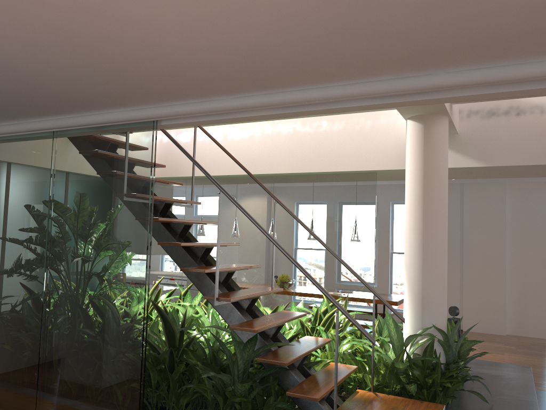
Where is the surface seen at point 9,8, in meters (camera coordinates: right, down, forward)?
(-0.92, -0.69, 1.66)

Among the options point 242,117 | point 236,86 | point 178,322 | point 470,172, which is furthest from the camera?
point 470,172

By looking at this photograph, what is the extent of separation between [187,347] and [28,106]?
1.96 metres

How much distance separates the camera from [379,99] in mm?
2412

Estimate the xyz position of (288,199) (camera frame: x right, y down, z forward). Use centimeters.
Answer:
(17, -6, 526)

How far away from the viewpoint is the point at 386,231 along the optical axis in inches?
367

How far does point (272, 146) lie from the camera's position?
17.2 ft

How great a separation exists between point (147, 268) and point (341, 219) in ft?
8.25

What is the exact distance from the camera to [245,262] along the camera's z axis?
215 inches

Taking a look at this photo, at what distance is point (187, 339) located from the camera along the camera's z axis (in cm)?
374

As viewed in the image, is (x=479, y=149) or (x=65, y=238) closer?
(x=65, y=238)

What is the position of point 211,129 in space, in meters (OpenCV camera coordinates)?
(-0.72, -0.89, 5.61)

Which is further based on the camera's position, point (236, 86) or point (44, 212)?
point (44, 212)

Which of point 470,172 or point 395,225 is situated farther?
point 395,225

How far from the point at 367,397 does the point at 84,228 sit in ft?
7.25

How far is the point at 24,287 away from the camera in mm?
3422

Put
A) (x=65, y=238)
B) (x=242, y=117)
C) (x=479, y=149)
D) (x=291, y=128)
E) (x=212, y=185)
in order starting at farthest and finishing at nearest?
(x=212, y=185) → (x=291, y=128) → (x=479, y=149) → (x=65, y=238) → (x=242, y=117)

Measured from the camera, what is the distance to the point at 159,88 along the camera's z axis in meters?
2.53

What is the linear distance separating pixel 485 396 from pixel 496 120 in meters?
2.35

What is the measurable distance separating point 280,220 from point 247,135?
1036 mm

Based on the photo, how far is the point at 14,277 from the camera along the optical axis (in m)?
3.48

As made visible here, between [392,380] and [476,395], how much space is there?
2.11 ft

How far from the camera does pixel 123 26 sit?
1.78 m
